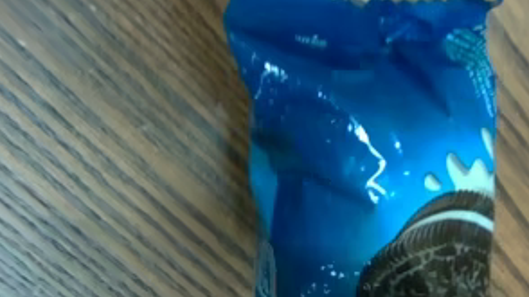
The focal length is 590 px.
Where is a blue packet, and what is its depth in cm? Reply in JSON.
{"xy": [369, 76], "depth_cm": 9.8}
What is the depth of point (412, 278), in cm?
10.2
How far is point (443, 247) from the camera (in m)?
0.10
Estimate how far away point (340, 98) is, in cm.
9.6
